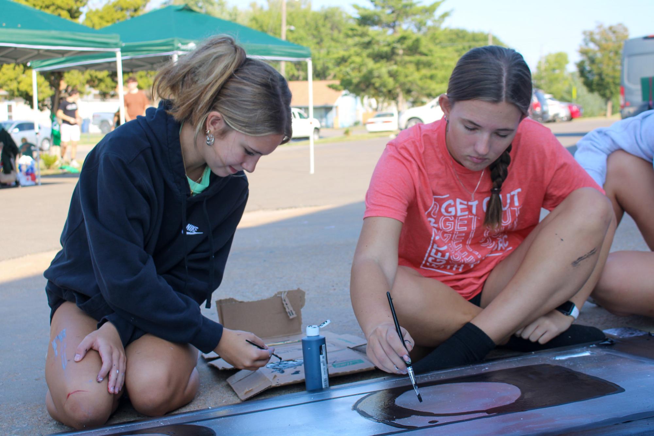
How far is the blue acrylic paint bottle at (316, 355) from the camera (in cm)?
194.2
